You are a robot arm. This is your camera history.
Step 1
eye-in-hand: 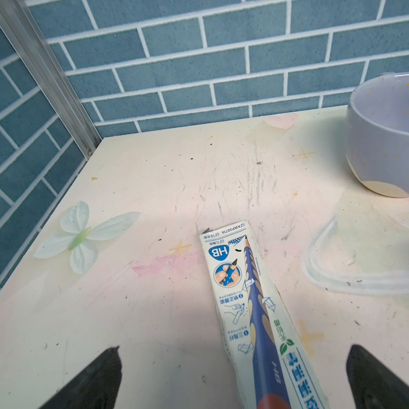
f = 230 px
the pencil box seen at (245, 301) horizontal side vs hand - right
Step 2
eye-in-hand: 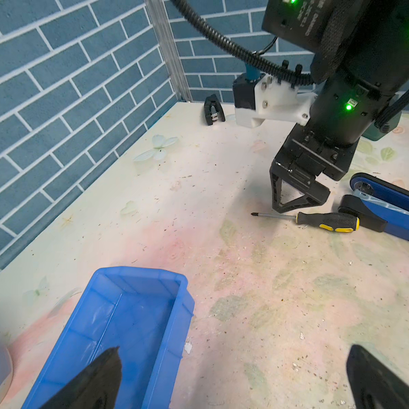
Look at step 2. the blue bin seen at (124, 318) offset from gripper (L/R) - left 15 cm
